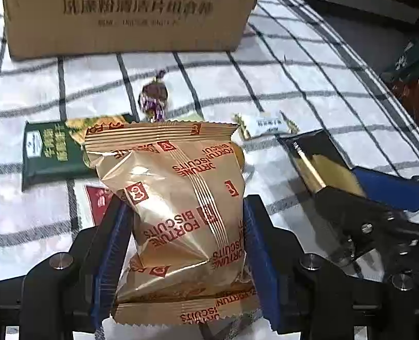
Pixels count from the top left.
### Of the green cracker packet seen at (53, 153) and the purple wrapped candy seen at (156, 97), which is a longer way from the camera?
purple wrapped candy

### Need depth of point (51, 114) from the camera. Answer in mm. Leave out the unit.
215

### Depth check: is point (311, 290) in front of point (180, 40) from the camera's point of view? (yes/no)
Yes

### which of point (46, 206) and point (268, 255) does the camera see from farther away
point (46, 206)

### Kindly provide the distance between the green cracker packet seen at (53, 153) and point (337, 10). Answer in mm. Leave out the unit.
2848

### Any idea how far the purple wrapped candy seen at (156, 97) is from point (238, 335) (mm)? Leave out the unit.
177

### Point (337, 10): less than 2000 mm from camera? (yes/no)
No

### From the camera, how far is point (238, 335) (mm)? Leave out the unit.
166

